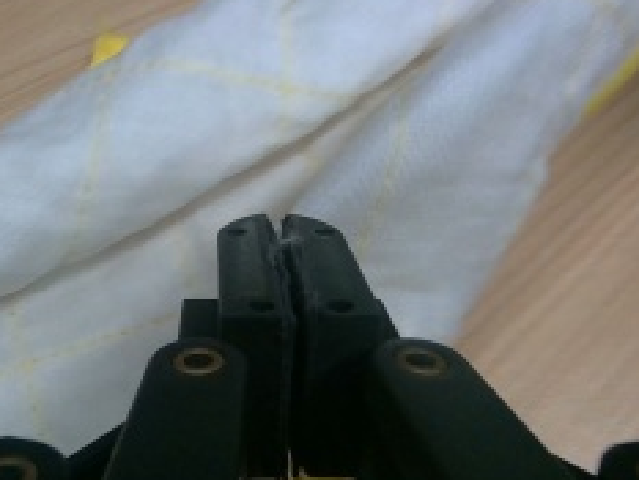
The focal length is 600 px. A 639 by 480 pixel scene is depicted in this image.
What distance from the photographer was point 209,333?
8.5cm

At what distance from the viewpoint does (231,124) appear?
0.147 meters

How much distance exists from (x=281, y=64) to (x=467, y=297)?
0.077m

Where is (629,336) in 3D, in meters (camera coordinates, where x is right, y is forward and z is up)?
(0.080, 0.170, -0.025)

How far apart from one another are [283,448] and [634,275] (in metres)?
0.136

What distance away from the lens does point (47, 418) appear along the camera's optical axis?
12.4 centimetres

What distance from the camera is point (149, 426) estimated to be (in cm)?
5.9

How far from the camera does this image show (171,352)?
7.2 centimetres

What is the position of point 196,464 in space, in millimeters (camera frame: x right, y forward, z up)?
(-12, 55, -21)

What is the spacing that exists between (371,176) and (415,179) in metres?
0.013

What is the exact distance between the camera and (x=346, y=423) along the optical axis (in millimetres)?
81

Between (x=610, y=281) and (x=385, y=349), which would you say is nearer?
(x=385, y=349)

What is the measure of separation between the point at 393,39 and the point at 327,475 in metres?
0.127

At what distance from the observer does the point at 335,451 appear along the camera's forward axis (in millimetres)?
82

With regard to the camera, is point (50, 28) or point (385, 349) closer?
point (385, 349)

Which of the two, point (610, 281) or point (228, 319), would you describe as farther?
point (610, 281)

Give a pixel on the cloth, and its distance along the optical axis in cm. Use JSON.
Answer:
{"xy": [187, 152], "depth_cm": 14.1}

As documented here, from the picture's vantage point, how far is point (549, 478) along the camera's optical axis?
0.057 m
